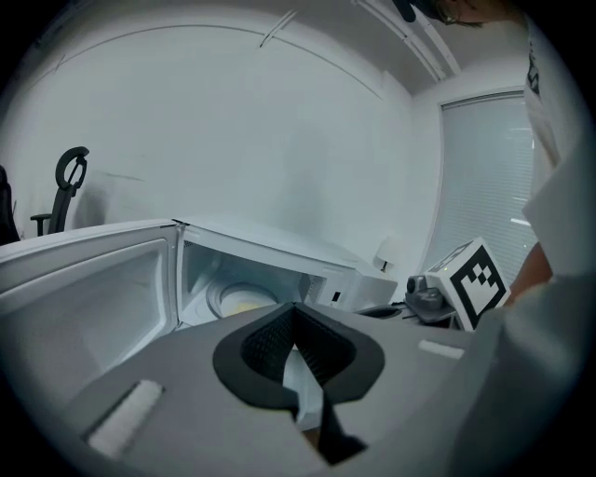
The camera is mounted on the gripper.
Prompt: What's the distance to the surface at (178, 231) from the camera position (centimetres)? A rough figure will do. Tell me briefly.
Response: About 20 centimetres from the camera.

Prompt: From this vantage point, how far off is the surface at (314, 272) (centimetres)? A rough figure will do. Answer in a sentence.
Response: It's 25 centimetres away.

Prompt: What distance separates the surface at (355, 244) from the camera (centimetres)? A rough figure will do. Tell me briefly.
Response: Somewhere near 88 centimetres.

Prompt: Find the distance between the surface at (191, 195) and the camera. [centimetres] A rough figure will do. Tell me briefly.
Response: 53 centimetres from the camera.

Prompt: Which is closer: the surface at (399, 256), the surface at (383, 143)? Tell me briefly.
Response: Closer: the surface at (383, 143)

Prompt: Find the distance between the surface at (376, 129) and the camera. [centimetres] A rough figure will do. Answer in a sentence.
Response: I'd estimate 73 centimetres.

Prompt: What's the as-the-crow-flies distance from the surface at (178, 231) to the surface at (376, 129) (centimetres)? A rough figure will do. Answer in a sentence.
Response: I get 116 centimetres.

